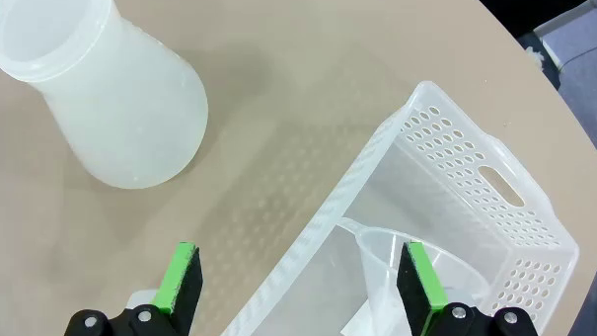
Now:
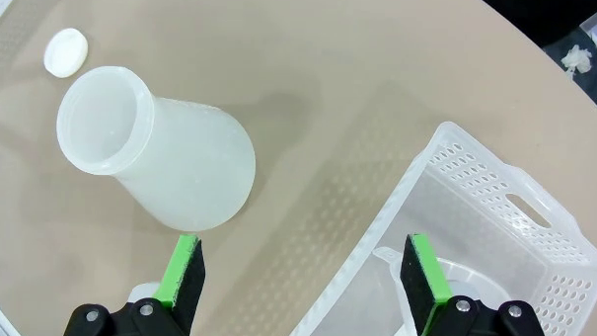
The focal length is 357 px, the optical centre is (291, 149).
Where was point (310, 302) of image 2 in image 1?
[262, 277]
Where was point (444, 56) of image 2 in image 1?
[415, 25]
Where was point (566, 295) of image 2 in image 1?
[533, 280]
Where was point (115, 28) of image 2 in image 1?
out of view
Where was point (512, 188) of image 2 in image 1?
[488, 160]
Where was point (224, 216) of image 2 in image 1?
[169, 174]
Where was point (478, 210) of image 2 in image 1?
[443, 186]
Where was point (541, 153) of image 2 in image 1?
[507, 134]
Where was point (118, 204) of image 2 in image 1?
[50, 156]
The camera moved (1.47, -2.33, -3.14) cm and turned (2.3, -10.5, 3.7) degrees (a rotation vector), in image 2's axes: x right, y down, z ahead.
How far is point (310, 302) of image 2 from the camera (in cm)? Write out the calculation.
Match in image 1: (262, 277)
Lens distortion: too large to triangulate
Depth by eye ≈ 27.9 cm
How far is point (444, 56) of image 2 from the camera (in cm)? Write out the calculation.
Match in image 1: (415, 25)
Lens distortion: too large to triangulate
Depth by eye ≈ 31.8 cm
